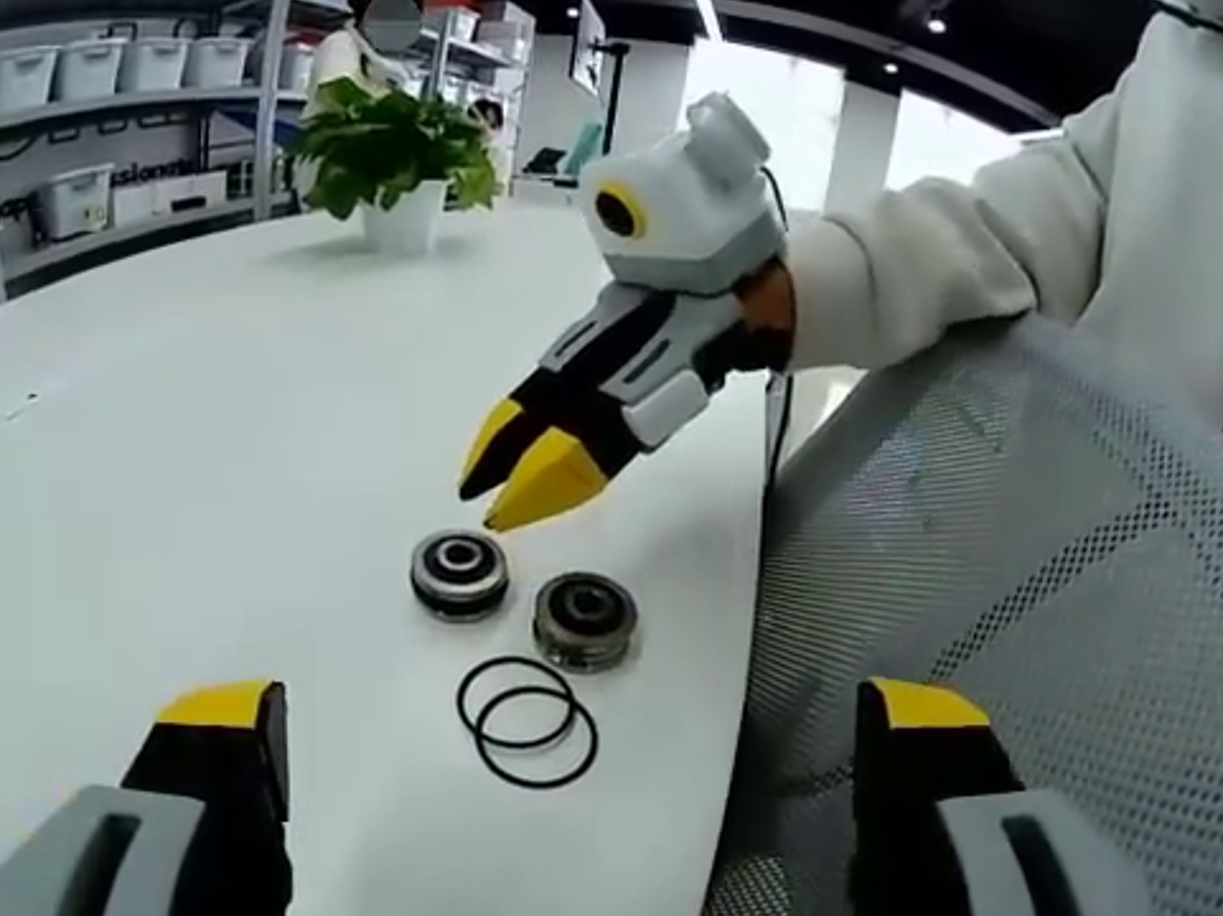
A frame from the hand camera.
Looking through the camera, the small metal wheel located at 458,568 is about 22 centimetres away.
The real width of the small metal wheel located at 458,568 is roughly 4 centimetres.
